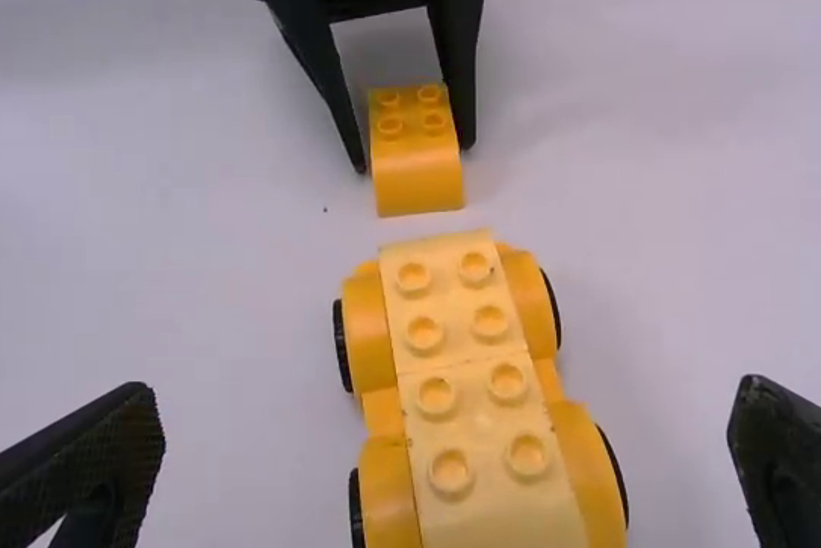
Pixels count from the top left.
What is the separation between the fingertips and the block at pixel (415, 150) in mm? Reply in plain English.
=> It's 127mm.
